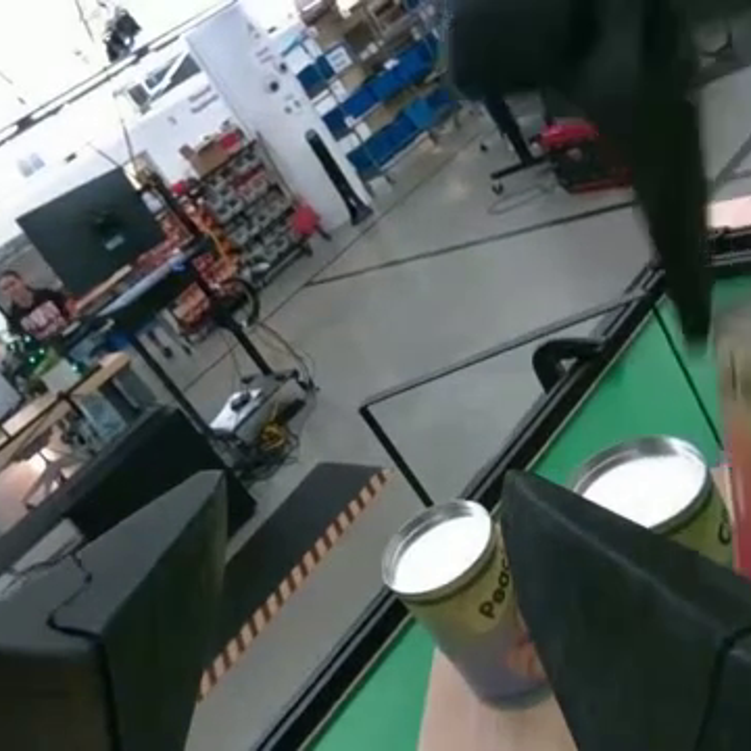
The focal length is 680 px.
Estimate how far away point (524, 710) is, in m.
0.370
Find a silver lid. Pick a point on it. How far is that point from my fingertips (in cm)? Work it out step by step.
Where the fingertips would meet: at (366, 499), depth ~ 11.0 cm
Silver lid: at (434, 553), depth ~ 36.5 cm
Forward = object depth - fingertip depth = 36.5 - 11.0 = 25.5 cm
Right of the fingertips ~ 6.0 cm
Down from the fingertips ~ 7.4 cm
Straight-line distance = sqrt(forward**2 + right**2 + down**2) = sqrt(25.5**2 + 6.0**2 + 7.4**2) = 27.2 cm
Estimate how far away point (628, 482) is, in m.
0.323
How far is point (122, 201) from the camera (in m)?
3.013
